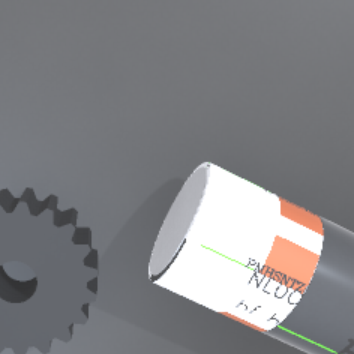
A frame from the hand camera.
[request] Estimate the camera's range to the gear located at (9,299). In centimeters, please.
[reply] That's 13.4 cm.
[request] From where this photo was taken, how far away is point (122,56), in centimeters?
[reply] Approximately 13.9 cm.
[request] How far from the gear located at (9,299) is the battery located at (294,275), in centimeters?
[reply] That's roughly 5.7 cm.
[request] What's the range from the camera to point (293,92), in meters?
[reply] It's roughly 0.145 m from the lens.
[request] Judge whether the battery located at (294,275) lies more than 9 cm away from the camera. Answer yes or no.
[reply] yes
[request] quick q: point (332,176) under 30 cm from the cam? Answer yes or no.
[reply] yes
